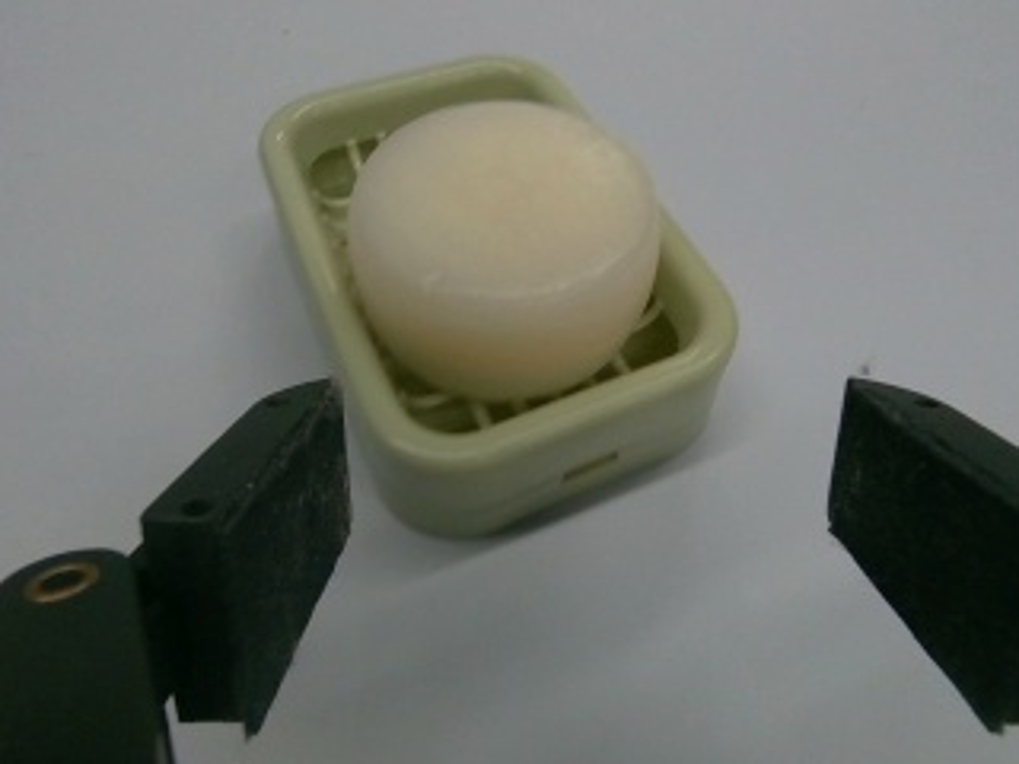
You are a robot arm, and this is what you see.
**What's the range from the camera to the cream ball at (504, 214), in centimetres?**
around 13.7 centimetres

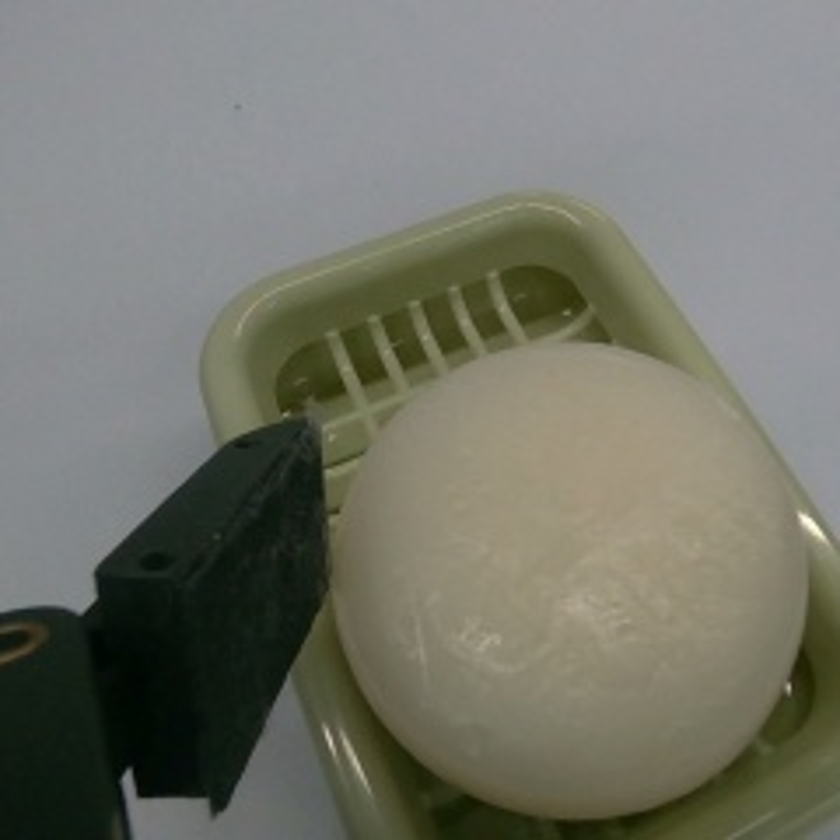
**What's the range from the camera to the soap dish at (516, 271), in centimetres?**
around 15.8 centimetres

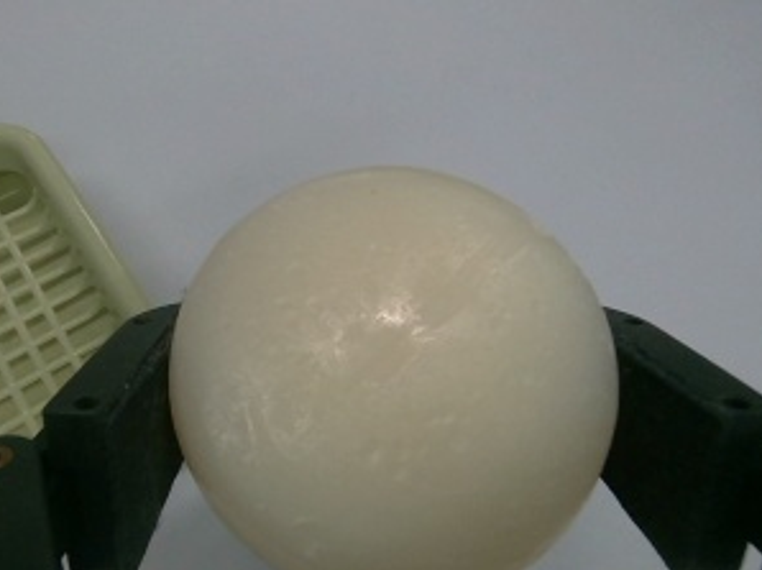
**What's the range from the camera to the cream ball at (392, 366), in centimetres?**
around 6.8 centimetres

